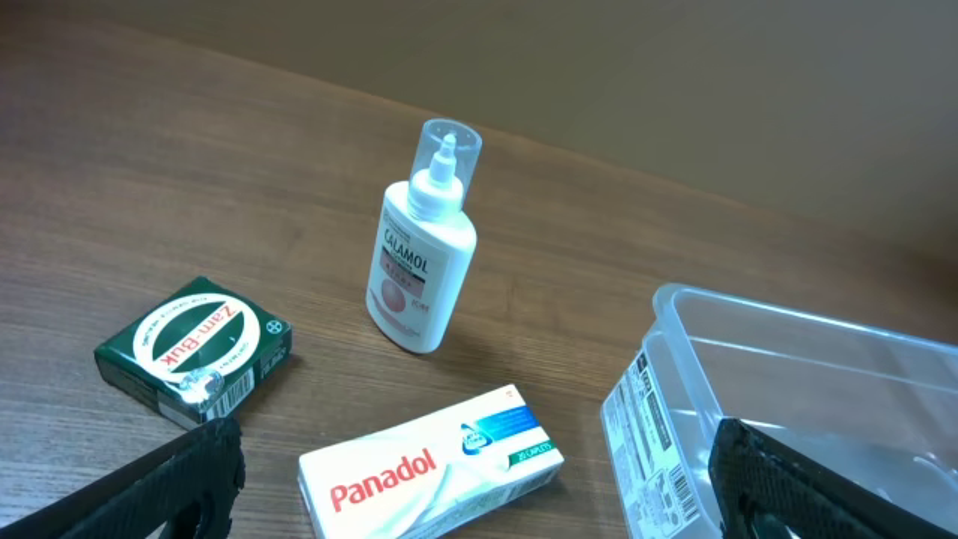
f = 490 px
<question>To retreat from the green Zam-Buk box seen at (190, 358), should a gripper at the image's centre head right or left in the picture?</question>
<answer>Right</answer>
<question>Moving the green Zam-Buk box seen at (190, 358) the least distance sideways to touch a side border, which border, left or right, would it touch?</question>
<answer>Left</answer>
